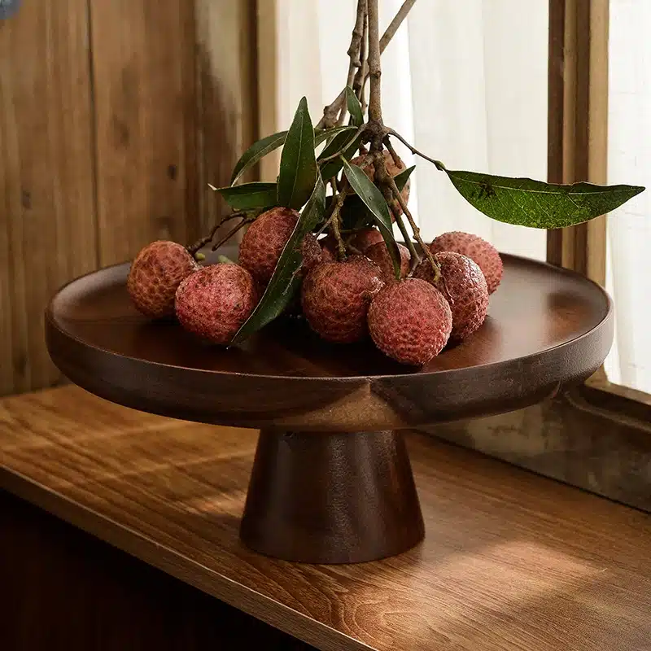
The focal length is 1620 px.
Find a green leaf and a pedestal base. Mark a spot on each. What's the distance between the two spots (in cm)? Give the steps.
Green leaf: at (539, 198), depth ≈ 66.9 cm
Pedestal base: at (331, 498), depth ≈ 72.1 cm
Difference across the image ≈ 15.5 cm
Depth difference = 72.1 - 66.9 = 5.2 cm
Distance = sqrt(difference across the image^2 + depth difference^2) = sqrt(15.5^2 + 5.2^2) = 16.3 cm
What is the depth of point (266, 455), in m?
0.739
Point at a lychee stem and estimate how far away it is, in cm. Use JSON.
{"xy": [363, 67], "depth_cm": 74.6}
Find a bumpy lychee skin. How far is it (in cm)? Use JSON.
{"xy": [410, 321], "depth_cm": 64.1}
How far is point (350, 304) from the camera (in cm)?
66.7
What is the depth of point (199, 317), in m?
0.682
